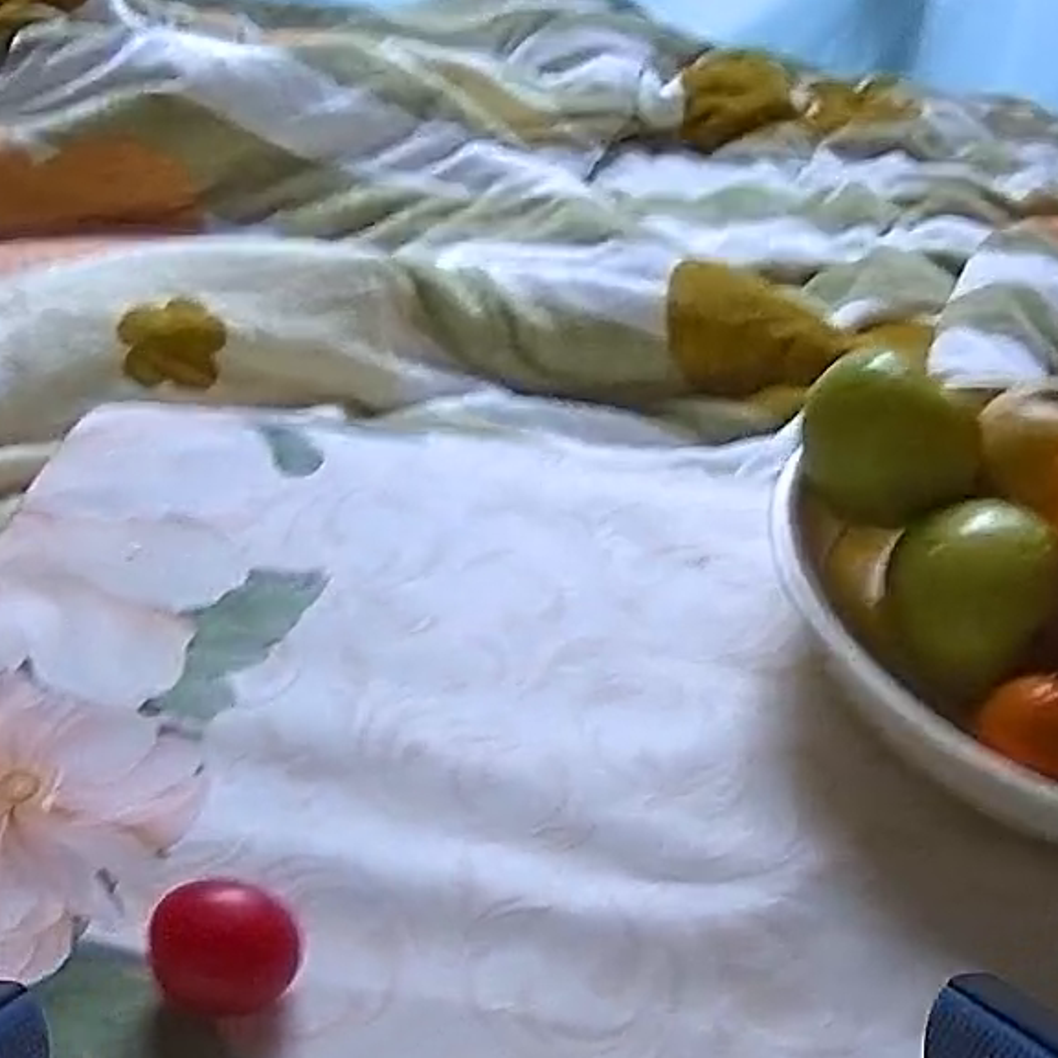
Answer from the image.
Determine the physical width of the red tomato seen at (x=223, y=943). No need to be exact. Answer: The red tomato seen at (x=223, y=943): about 3 cm.
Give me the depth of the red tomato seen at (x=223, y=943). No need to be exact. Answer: The depth is 27 cm.
